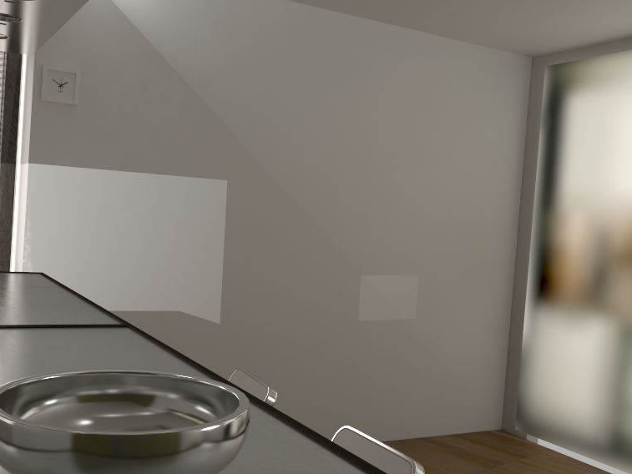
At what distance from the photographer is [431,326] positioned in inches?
202

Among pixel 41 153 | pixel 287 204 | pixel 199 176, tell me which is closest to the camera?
pixel 41 153

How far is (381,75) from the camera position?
15.7 ft

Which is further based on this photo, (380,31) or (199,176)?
(380,31)

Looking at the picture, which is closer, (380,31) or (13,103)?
(13,103)

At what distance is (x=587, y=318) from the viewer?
15.9ft

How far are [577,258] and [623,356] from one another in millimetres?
715

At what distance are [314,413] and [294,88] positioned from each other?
204 cm

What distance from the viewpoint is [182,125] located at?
4.16 m

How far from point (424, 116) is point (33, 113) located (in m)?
2.49

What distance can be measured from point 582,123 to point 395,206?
1.38 m

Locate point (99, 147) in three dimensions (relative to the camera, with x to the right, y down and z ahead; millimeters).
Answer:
(-1151, -478, 3941)

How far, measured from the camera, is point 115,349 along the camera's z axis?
172 cm

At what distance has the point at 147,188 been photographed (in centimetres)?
408

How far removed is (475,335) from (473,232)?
75 cm

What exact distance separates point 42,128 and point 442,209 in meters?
2.65

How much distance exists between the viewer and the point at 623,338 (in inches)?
182

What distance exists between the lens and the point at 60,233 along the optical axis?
12.7 feet

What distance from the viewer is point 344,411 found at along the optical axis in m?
4.80

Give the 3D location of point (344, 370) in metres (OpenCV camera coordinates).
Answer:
(0.18, 0.87, 4.79)

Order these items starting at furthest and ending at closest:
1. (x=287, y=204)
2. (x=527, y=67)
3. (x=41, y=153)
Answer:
(x=527, y=67) > (x=287, y=204) > (x=41, y=153)

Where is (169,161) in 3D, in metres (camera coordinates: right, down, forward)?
(-0.82, -0.42, 4.13)
